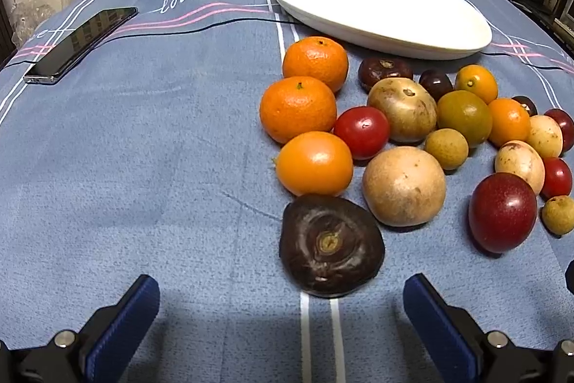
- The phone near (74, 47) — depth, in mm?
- roughly 252 mm
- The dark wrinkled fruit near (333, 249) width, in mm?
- roughly 45 mm
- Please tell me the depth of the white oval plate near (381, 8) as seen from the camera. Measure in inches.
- roughly 11.4 in
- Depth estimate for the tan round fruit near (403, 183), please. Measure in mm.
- roughly 129 mm
